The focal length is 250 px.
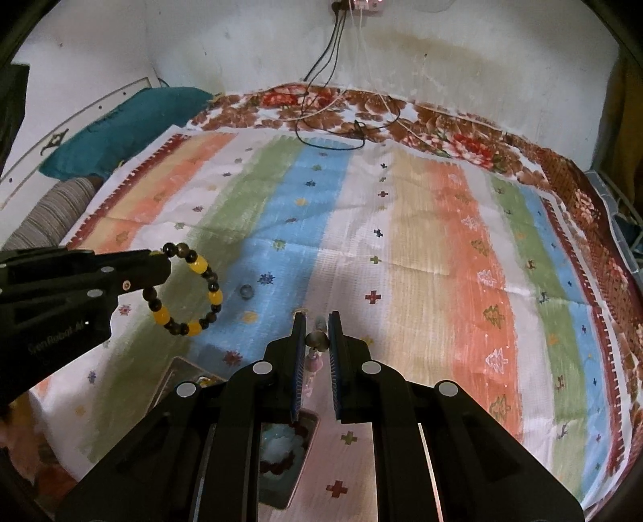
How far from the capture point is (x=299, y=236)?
1.218 feet

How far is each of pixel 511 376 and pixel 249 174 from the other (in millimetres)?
588

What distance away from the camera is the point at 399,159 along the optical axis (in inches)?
21.38

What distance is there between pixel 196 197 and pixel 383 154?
438mm

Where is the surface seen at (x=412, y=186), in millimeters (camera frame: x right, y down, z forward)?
(191, -159, 475)

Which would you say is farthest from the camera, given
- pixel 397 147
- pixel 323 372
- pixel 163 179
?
pixel 397 147

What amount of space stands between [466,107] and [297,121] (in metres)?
0.623

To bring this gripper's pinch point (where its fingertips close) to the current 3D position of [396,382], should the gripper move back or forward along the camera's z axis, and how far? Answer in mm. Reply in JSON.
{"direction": "back", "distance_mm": 58}

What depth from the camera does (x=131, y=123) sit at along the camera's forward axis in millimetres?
533

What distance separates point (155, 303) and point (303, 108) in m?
0.811

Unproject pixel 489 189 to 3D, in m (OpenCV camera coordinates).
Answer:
(0.428, -0.186, 0.502)

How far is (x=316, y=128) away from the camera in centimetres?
65.3

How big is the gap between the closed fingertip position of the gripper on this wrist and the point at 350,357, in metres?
0.042

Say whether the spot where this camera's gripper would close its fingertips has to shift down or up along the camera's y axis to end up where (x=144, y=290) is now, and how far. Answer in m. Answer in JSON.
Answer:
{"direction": "up", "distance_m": 0.020}

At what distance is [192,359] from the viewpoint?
24.4 cm

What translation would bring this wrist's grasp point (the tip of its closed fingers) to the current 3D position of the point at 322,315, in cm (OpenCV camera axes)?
(0.1, 2.7, 16.3)

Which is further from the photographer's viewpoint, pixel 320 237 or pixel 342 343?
pixel 320 237

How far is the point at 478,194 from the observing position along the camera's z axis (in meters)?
0.485

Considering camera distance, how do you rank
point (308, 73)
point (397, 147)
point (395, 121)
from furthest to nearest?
point (308, 73) → point (395, 121) → point (397, 147)

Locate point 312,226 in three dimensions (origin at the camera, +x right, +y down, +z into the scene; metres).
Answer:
(-0.014, -0.056, 0.385)

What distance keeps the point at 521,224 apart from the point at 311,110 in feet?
2.328

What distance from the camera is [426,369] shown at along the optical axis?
0.247 metres

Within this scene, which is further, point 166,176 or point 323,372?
point 166,176

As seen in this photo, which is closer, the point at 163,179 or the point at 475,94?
the point at 163,179

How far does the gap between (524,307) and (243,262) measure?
449 millimetres

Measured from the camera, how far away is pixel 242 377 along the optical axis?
0.073 m

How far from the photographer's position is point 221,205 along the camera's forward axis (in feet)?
1.383
